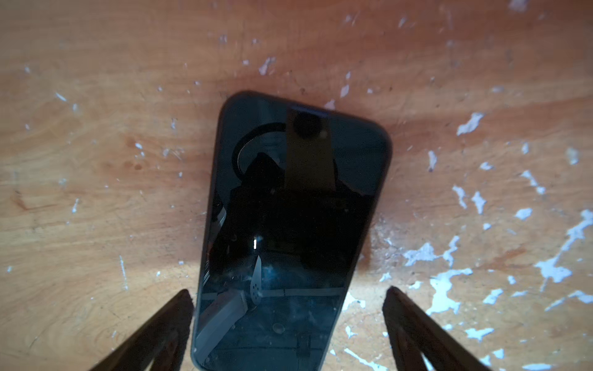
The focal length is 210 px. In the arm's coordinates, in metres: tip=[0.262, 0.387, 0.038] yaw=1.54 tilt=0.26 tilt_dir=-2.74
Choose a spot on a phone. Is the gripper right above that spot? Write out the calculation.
Phone: pixel (298, 225)
Going straight down, the gripper lands at: (290, 277)
Error right in the image ≈ 0.004 m
Error up in the image ≈ 0.027 m
Image right, in the arm's axes = (cos(yaw), sin(yaw)) = (cos(1.54), sin(1.54)) = (0.031, 1.000)
Image up, in the arm's axes = (-sin(yaw), cos(yaw)) = (-1.000, 0.031)
Move = error right * image right + error up * image up = 0.004 * (0.031, 1.000) + 0.027 * (-1.000, 0.031) = (-0.027, 0.005) m
Target = tip + move = (0.262, 0.387) + (-0.027, 0.005) = (0.235, 0.392) m
Length of the move = sqrt((-0.027)^2 + 0.005^2) = 0.027 m
Lined up (within 0.02 m)? 0.027 >= 0.02, so no
